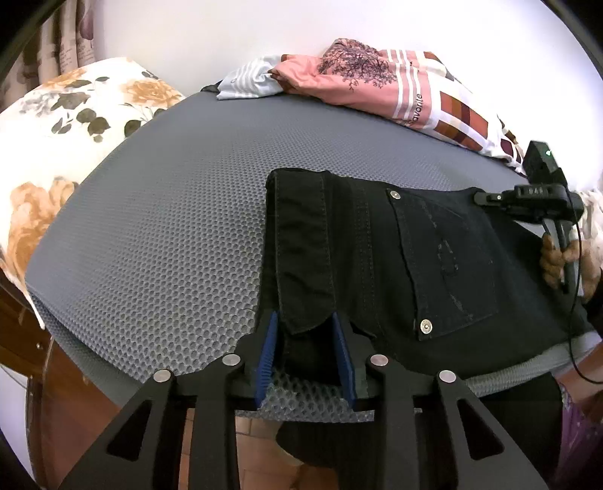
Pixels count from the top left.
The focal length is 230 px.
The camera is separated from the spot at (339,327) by 10 cm.
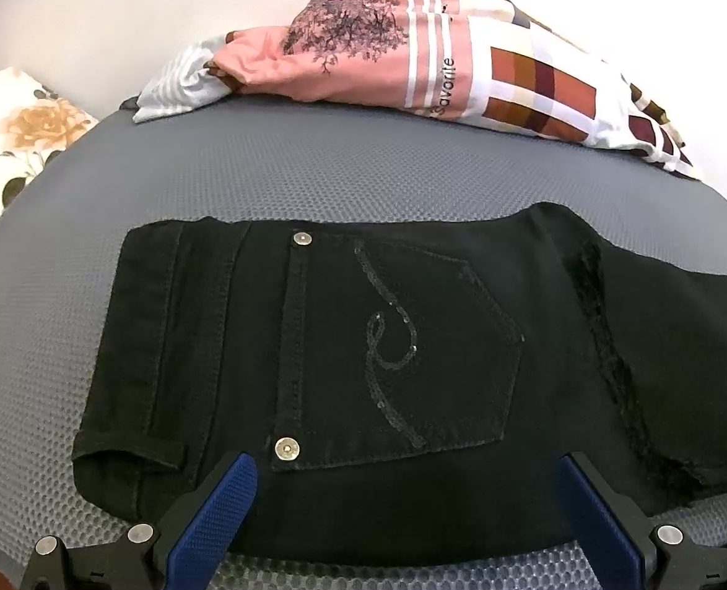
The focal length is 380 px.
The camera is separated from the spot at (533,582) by 12 cm.
